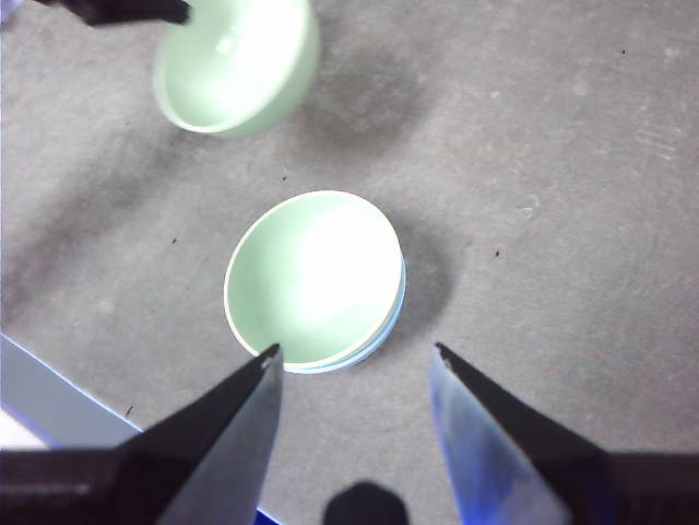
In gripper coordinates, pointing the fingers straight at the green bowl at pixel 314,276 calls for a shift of 4 centimetres left and 9 centimetres down.
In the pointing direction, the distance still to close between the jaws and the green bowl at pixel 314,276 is 26 centimetres.
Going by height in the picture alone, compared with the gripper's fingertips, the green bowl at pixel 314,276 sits higher.
